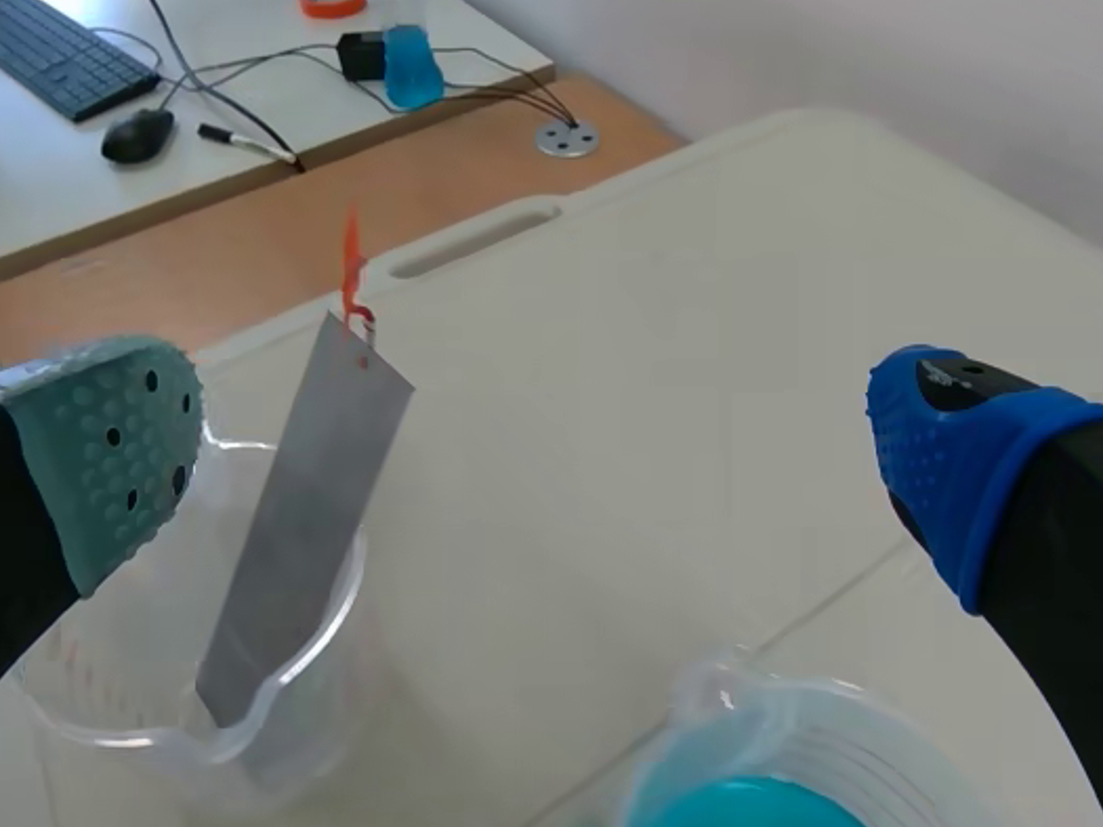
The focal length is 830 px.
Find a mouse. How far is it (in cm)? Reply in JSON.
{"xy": [139, 135], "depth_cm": 88.7}
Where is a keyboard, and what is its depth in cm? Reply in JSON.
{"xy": [53, 49], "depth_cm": 103.8}
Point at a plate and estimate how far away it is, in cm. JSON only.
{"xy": [307, 509], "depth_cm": 24.0}
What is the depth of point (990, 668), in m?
0.29
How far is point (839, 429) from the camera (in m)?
0.36
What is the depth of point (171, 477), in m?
0.10
